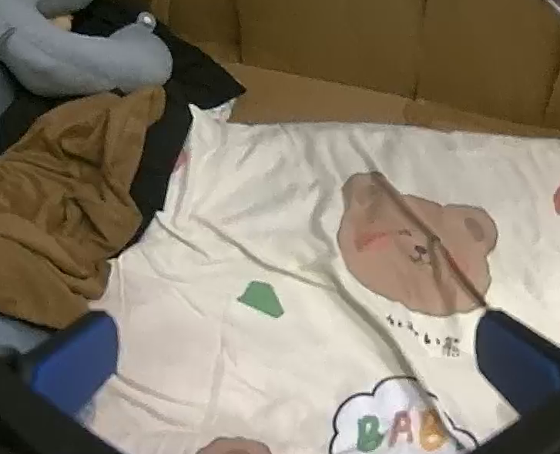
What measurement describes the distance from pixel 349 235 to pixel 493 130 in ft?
0.905

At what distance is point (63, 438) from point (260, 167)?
678mm

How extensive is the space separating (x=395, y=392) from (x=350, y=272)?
0.498ft

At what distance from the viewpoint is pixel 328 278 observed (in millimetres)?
659

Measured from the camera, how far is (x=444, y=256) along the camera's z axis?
2.124 ft

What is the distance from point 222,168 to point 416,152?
25.7cm

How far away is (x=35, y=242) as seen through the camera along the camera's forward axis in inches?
19.49

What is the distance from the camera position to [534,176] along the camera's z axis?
68.9cm

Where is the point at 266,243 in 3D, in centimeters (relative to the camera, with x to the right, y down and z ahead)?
(-1.7, 2.0, 68.8)

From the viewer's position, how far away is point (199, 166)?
71.8cm

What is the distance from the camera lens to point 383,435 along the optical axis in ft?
1.824

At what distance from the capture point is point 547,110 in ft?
2.590

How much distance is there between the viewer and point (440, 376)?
0.578 metres

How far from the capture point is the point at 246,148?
29.55 inches

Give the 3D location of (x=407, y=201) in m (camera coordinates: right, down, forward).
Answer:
(0.159, -0.031, 0.699)

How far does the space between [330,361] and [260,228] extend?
18.7 cm

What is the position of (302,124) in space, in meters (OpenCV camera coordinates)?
(0.031, -0.145, 0.797)

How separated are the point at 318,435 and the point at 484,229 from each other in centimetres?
31.2
